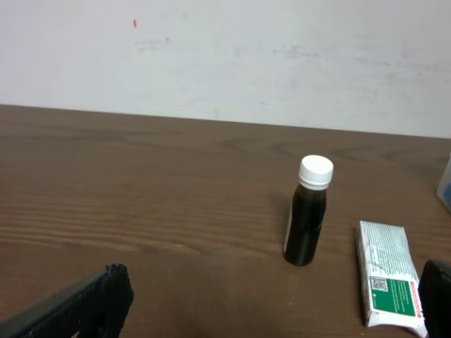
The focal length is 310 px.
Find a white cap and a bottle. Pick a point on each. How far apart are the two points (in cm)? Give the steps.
White cap: pixel (317, 164), depth ≈ 27.1 cm
Bottle: pixel (308, 206), depth ≈ 28.1 cm
Offset across the image ≈ 3.8 cm
Depth offset = 28.1 − 27.1 = 1.0 cm
Straight-line distance = √(offset across the image² + depth offset²) = √(3.8² + 1.0²) = 3.9 cm
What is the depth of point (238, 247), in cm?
32.8
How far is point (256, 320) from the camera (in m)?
0.258
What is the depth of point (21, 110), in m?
0.571
